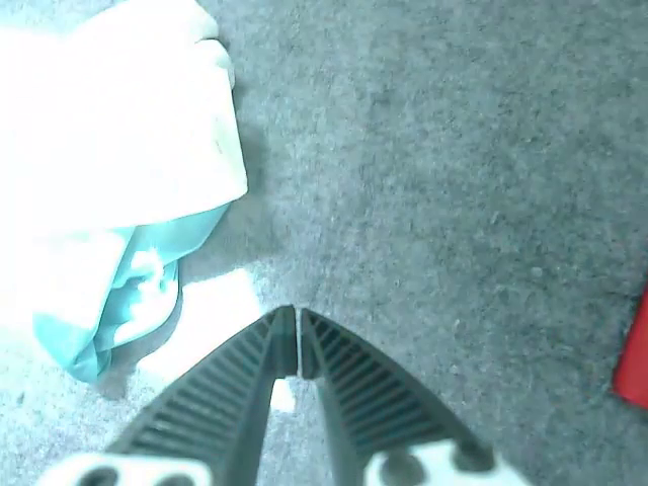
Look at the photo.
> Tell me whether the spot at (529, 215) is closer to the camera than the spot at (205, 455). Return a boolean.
False
